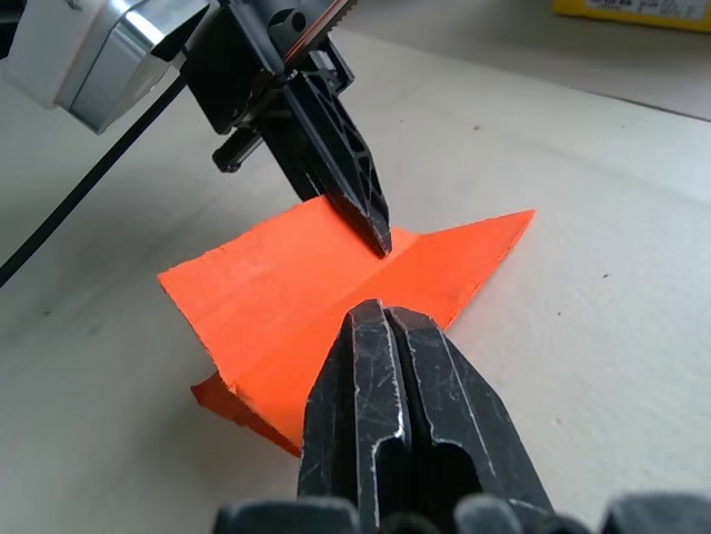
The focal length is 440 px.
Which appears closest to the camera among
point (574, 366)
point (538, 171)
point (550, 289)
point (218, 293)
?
point (218, 293)

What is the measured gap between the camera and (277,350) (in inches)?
5.16

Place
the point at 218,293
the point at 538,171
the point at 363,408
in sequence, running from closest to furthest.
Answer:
the point at 363,408
the point at 218,293
the point at 538,171

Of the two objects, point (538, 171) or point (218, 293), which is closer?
point (218, 293)

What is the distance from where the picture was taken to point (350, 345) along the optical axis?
0.074 metres

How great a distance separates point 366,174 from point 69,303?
16.3 cm

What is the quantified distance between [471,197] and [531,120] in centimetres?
7.0

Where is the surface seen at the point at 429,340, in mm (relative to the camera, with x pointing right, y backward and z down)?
(13, -76, 13)

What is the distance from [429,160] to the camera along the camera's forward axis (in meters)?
0.234

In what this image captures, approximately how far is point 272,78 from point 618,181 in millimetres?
159

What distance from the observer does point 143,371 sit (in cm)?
18.3

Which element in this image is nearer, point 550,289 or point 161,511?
point 161,511

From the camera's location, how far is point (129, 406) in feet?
0.565

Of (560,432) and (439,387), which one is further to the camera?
(560,432)

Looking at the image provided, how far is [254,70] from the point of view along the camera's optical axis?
145 mm

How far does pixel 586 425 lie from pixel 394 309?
87 mm

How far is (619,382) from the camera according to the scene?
13.9 centimetres

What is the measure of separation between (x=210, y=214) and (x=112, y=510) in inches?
5.84

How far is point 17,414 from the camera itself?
6.99 inches

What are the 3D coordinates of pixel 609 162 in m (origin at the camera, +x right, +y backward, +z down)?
(0.121, -0.206, -0.048)

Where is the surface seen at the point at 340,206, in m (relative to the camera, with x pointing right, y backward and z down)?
(-0.006, -0.173, -0.023)

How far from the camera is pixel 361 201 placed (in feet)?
0.567

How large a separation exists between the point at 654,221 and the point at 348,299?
0.431ft
